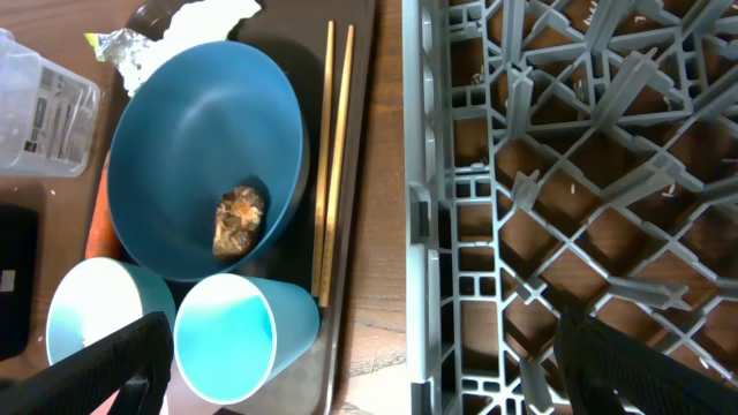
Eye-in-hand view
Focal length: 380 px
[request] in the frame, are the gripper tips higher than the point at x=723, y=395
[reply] yes
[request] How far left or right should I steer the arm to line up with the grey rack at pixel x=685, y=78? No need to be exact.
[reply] right 0.20 m
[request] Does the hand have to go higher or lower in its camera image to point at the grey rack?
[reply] up
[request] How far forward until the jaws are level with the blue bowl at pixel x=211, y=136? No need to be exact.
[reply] approximately 0.29 m
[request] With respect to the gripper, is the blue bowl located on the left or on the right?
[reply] left
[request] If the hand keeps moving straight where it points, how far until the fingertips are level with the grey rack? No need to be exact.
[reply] approximately 0.17 m
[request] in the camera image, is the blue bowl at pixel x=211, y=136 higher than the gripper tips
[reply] yes
